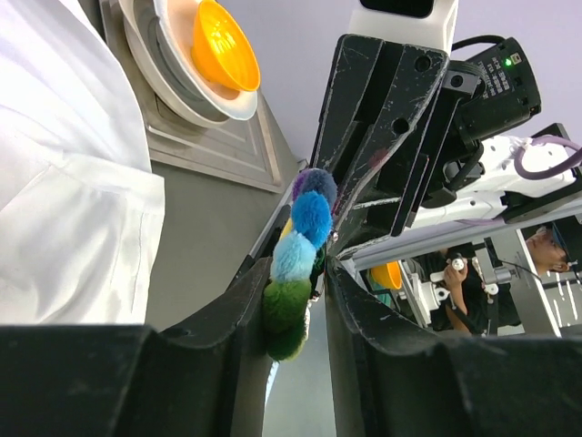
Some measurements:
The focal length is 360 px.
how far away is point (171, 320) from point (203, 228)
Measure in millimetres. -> 120 mm
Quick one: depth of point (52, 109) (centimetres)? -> 27.9 cm
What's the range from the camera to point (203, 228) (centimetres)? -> 42.1 cm
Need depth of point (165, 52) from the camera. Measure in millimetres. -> 388 mm
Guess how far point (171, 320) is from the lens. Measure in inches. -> 13.2 in
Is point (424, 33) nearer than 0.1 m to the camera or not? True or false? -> False
